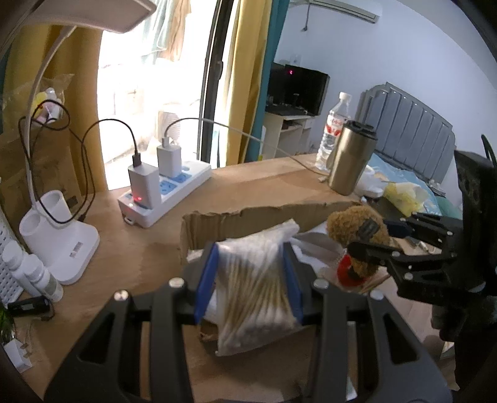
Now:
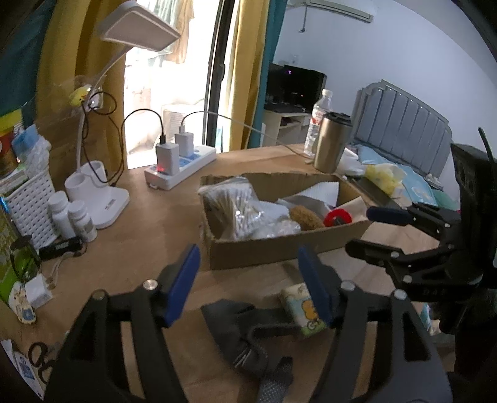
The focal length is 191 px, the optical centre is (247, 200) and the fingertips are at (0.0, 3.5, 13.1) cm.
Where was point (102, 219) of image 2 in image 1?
[68, 272]
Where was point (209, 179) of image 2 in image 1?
[194, 220]
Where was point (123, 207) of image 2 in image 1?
[91, 253]
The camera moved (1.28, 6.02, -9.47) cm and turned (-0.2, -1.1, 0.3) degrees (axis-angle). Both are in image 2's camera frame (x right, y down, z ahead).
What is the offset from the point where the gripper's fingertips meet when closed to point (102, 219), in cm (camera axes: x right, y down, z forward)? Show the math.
In image 1: (68, 272)
Lens distortion: too large to triangulate
Estimated depth: about 24.0 cm
Right of the camera: about -23.1 cm
Down from the camera: about 3.0 cm
Offset = (right, down, depth) - fingertips = (-23.1, 3.0, 24.0) - (0.0, 3.5, 13.1) = (-23.1, -0.5, 10.9) cm
If I closed now, would that point be between the fingertips? no
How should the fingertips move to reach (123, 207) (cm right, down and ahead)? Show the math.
In image 1: (91, 253)
Lens distortion: too large to triangulate
Estimated depth: about 28.0 cm
Right of the camera: about -21.5 cm
Down from the camera: about 1.1 cm
Offset = (right, down, depth) - fingertips = (-21.5, 1.1, 28.0) - (0.0, 3.5, 13.1) = (-21.5, -2.4, 14.9) cm
If I closed now, would that point be between the fingertips? no
